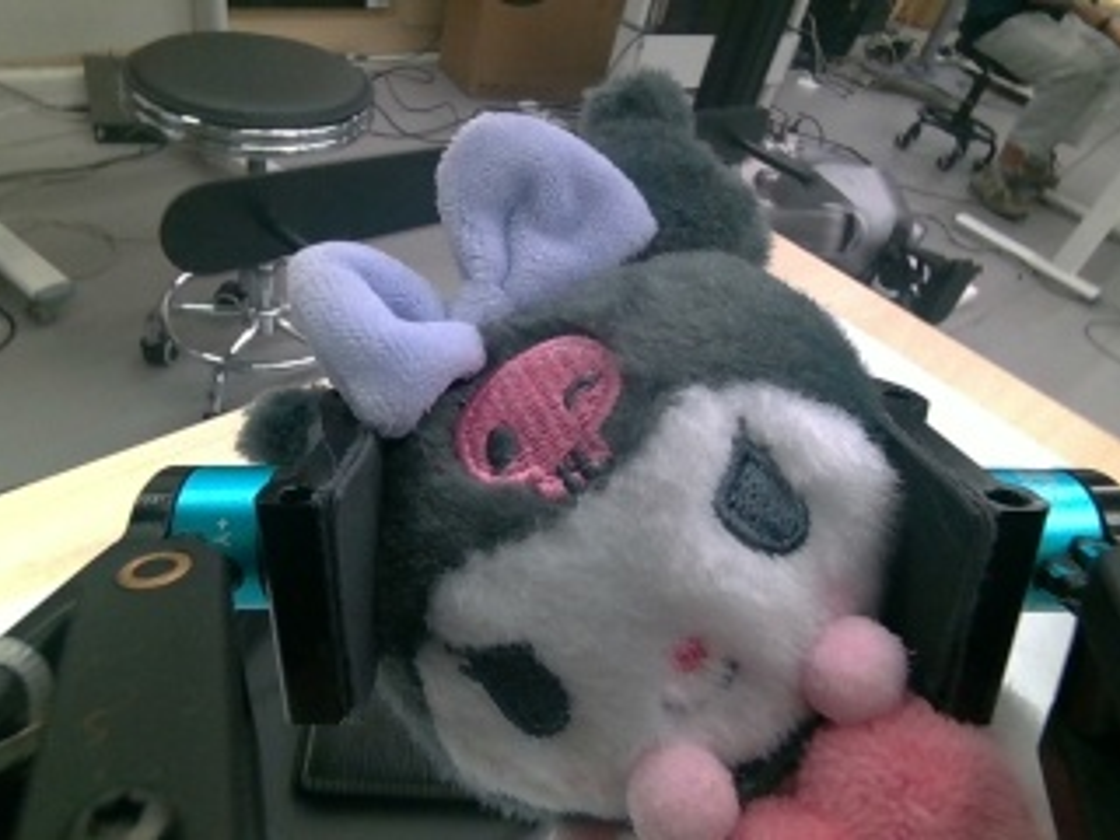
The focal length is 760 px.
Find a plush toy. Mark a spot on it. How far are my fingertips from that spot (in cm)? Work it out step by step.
Where the fingertips would meet: pixel (611, 470), depth ≈ 11.4 cm
Plush toy: pixel (645, 453), depth ≈ 8.1 cm
Ahead = object depth - fingertip depth = 8.1 - 11.4 = -3.3 cm
Right of the fingertips ≈ 0.1 cm
Down from the fingertips ≈ -0.4 cm
Total distance = sqrt(ahead^2 + right^2 + down^2) = sqrt((-3.3)^2 + 0.1^2 + (-0.4)^2) = 3.3 cm
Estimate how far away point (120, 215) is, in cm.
158.4
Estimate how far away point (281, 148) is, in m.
0.952
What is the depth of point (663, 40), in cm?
204.6
